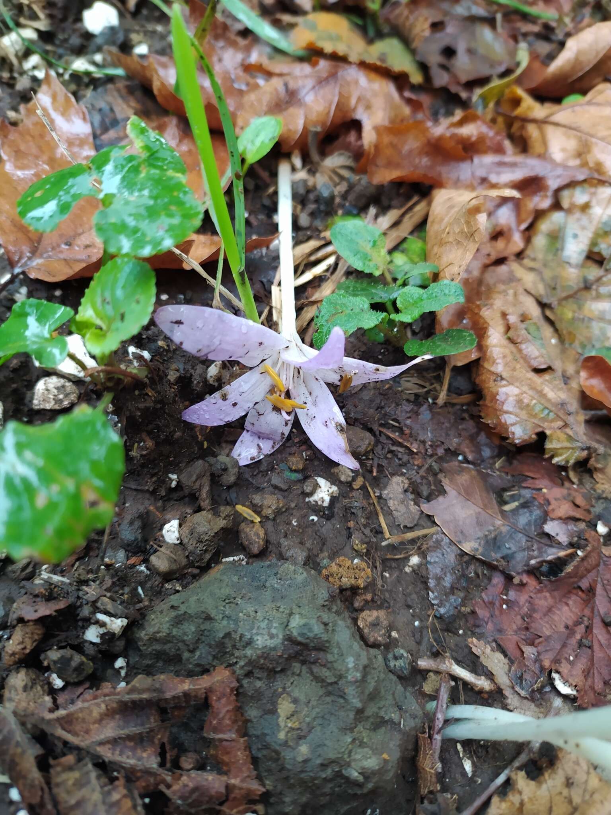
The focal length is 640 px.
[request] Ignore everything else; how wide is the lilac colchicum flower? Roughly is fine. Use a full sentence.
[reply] The true width of the lilac colchicum flower is 6 cm.
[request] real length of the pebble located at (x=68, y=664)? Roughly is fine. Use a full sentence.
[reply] Measured along its longest side, the pebble located at (x=68, y=664) is about 1 cm.
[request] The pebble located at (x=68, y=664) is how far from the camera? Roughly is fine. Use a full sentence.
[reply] Measured from the camera, the pebble located at (x=68, y=664) is 15 cm away.
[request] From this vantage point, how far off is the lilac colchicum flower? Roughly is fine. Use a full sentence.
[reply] The camera sees the lilac colchicum flower at a depth of 19 cm.
